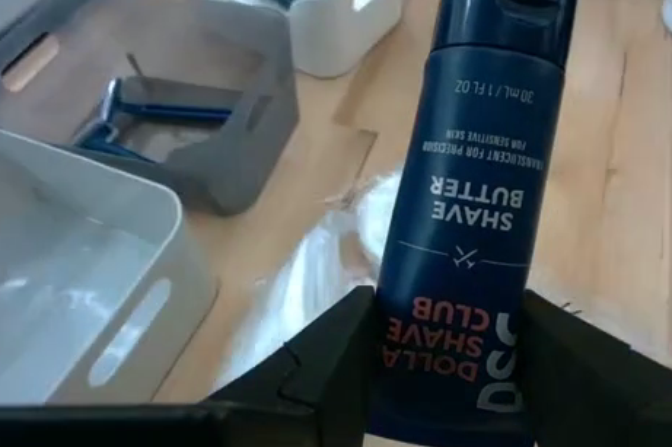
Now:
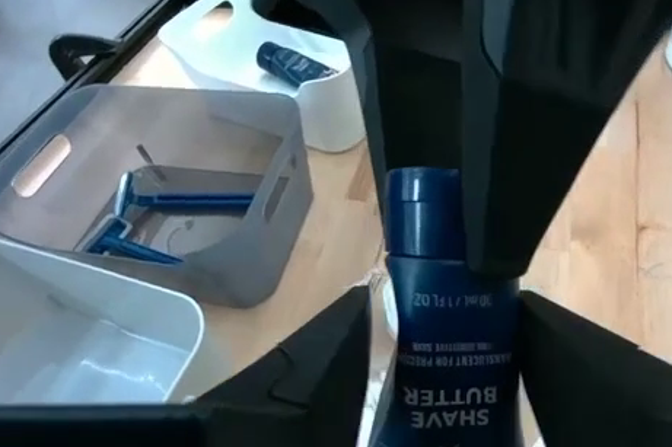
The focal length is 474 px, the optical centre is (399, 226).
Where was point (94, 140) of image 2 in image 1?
[83, 43]
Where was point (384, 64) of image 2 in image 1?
moved
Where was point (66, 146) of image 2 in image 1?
[55, 46]
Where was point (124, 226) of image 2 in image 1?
[111, 130]
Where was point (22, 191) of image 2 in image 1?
[10, 86]
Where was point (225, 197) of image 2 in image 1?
[211, 110]
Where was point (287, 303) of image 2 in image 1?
[266, 215]
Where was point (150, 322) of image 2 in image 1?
[132, 218]
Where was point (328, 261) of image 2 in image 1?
[308, 179]
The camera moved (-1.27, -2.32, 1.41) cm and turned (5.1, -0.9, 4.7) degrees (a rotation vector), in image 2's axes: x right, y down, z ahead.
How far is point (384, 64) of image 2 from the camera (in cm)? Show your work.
In image 1: it moved, so can't triangulate
Depth ≈ 11.3 cm
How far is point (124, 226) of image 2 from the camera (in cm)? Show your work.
In image 1: (111, 130)
Lens distortion: small
Corrected for the turn = (111, 130) rotated by (-5.1, 0.9, -4.7) degrees = (119, 197)
Parallax in y = 197 − 226 = -29 px
Pixels from centre = 197 − 226 = -29 px
Depth = (focal length × move down − pixels from centre × move ahead) / parallax = (474 × (-2.32) − (-29) × 1.41) / (-29) = (-1099.68 − (-40.89)) / (-29) = -1058.79 / (-29) = 36.5 cm
